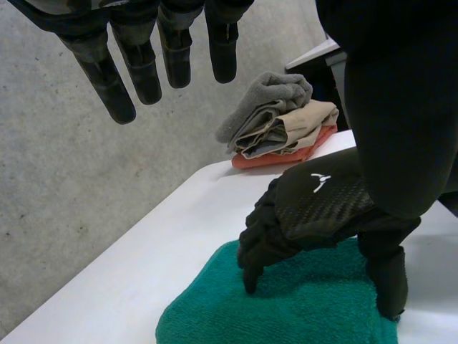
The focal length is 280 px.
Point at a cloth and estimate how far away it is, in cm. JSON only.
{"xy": [290, 132], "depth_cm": 55.1}
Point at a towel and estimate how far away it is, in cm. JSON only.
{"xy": [285, 93], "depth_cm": 56.1}
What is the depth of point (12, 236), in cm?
53.6
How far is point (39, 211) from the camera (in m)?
0.578
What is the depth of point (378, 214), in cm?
18.2
